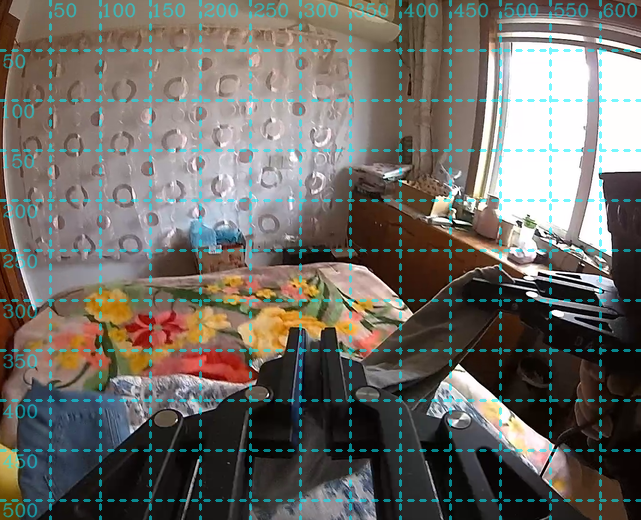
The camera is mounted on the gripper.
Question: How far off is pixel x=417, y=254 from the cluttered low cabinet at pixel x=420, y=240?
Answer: 0.09m

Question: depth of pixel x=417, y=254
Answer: 1.67m

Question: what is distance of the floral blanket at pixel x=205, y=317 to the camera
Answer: 0.92m

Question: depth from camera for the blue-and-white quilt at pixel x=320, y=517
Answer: 0.24m

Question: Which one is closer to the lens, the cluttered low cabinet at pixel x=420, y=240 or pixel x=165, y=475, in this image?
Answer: Pixel x=165, y=475

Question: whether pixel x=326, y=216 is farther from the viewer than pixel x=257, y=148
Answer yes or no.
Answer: Yes

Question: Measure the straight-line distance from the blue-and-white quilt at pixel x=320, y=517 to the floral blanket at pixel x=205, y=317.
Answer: 0.79m

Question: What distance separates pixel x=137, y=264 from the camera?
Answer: 1.61m

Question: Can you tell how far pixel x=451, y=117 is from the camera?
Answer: 1.67m

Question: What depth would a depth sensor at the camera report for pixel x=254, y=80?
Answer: 1.51m

